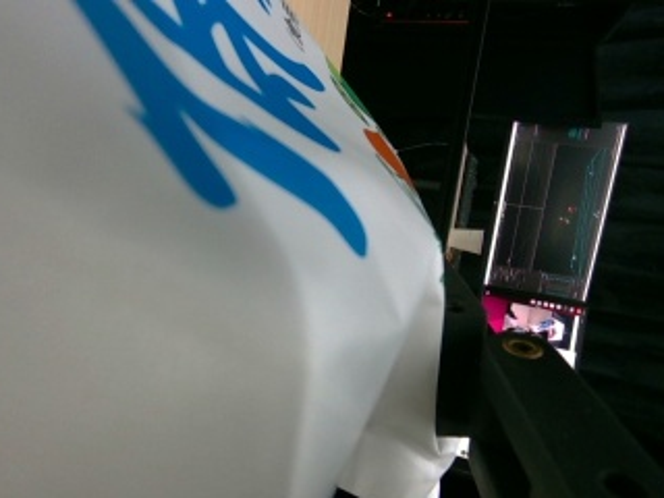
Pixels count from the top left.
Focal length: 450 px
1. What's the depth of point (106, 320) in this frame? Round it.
0.05 metres
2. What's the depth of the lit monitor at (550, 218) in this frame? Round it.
1.50 metres
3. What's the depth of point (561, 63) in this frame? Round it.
1.43 metres
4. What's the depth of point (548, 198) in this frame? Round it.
1.49 metres
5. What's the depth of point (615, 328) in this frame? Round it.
2.01 metres
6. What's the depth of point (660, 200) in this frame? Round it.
1.91 metres
